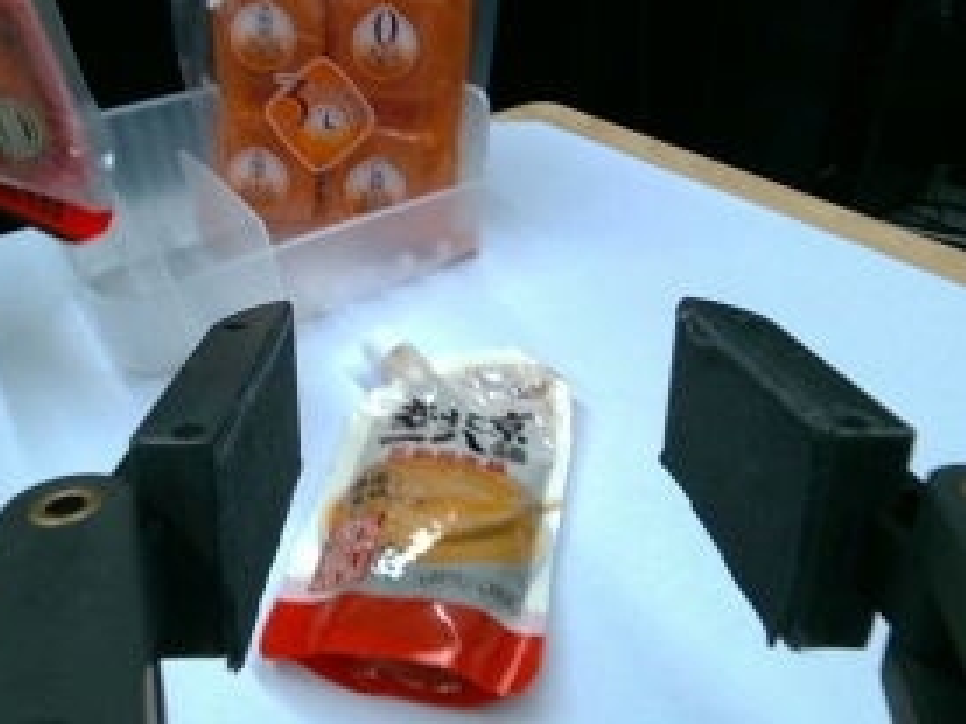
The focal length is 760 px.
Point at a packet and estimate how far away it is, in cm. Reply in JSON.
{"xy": [411, 606], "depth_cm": 23.0}
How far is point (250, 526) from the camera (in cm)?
7.9
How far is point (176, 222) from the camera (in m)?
0.470
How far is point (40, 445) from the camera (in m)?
0.333
